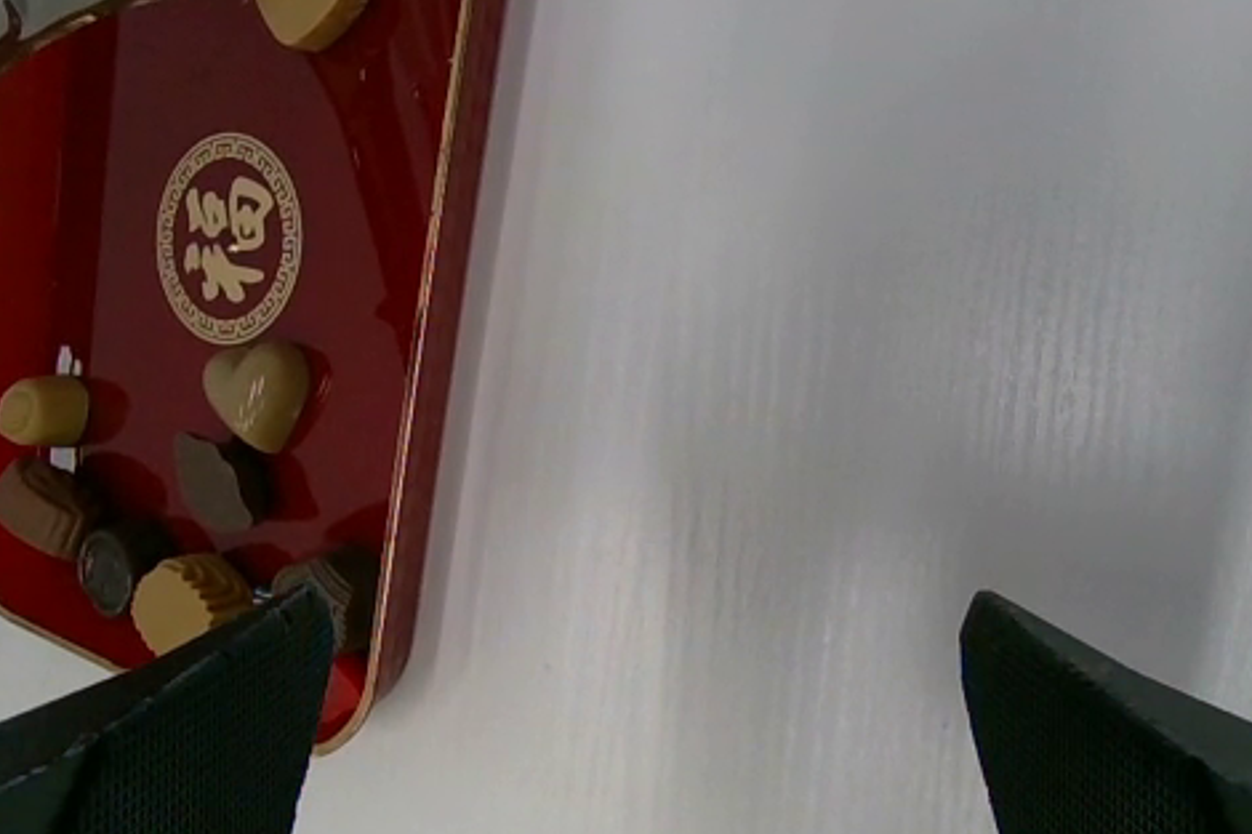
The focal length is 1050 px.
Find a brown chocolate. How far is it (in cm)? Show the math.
Pixel: (38, 502)
Edges: (23, 538), (62, 471)
Span in pixels = √((62 − 23)² + (538 − 471)²) = 78 px
True span ≈ 2.2 cm
Depth = focal length × true span / span in pixels = 1050 × 2.2 / 78 = 29.6 cm
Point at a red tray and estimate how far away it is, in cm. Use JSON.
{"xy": [358, 139], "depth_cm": 25.3}
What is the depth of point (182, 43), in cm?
27.9
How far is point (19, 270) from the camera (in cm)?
30.7
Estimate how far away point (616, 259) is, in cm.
22.4
